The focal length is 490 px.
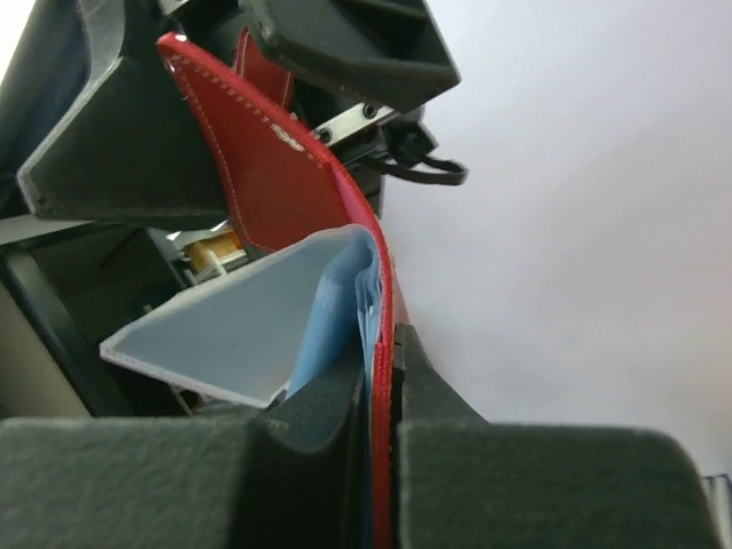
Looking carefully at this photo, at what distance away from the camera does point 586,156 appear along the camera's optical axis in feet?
1.695

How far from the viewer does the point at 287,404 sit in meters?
0.087

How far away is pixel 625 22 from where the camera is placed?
459 millimetres

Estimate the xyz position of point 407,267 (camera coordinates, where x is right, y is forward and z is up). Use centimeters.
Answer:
(6.0, 69.3, 1.0)

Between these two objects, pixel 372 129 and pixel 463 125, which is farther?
pixel 463 125

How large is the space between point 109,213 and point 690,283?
1.825 ft

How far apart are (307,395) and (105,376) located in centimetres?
425.0

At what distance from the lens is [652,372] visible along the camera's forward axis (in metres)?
0.557

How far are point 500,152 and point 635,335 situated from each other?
0.268 metres

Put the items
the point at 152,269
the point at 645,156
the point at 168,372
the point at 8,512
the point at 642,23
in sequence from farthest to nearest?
the point at 152,269 → the point at 645,156 → the point at 642,23 → the point at 168,372 → the point at 8,512

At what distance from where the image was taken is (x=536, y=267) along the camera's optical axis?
1.936 ft

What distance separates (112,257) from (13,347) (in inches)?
43.64

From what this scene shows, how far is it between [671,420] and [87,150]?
65.0 cm

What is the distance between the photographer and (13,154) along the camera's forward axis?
10.706ft

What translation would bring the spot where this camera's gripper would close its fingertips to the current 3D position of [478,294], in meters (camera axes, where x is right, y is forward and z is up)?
(0.144, 0.497, -0.008)

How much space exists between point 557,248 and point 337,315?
0.511 meters

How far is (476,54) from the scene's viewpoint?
0.545 metres

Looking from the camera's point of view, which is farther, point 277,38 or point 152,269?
point 152,269

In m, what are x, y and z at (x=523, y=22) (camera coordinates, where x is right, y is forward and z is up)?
(0.168, 0.507, 0.269)

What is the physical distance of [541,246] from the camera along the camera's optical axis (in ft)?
1.894

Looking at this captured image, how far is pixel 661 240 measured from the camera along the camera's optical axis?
50.4 centimetres

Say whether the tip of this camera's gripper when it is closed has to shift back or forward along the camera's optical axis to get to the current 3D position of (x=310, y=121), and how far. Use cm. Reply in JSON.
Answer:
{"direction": "forward", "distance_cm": 5.2}

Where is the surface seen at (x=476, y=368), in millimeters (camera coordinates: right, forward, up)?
(158, 689, -134)

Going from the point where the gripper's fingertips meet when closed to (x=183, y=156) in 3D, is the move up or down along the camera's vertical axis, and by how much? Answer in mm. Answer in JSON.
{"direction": "up", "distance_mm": 60}

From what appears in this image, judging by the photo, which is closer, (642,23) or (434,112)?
(642,23)

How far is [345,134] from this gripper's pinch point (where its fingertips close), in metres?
0.083

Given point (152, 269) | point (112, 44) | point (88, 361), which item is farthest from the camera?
point (152, 269)
